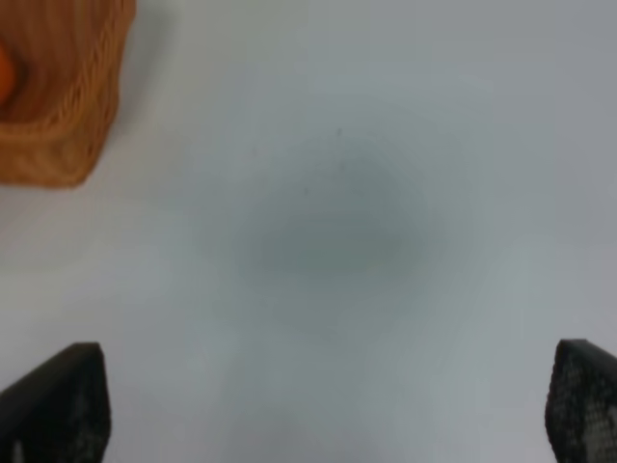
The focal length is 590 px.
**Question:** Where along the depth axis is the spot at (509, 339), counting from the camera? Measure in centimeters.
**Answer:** 40.3 cm

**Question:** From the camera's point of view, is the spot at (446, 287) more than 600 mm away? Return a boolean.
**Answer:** False

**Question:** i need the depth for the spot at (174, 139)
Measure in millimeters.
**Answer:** 503 mm

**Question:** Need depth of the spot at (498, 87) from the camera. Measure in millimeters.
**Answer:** 537 mm

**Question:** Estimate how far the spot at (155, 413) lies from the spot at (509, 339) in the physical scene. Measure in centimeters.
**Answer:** 23.9 cm

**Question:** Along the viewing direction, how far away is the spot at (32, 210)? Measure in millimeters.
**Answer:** 462 mm

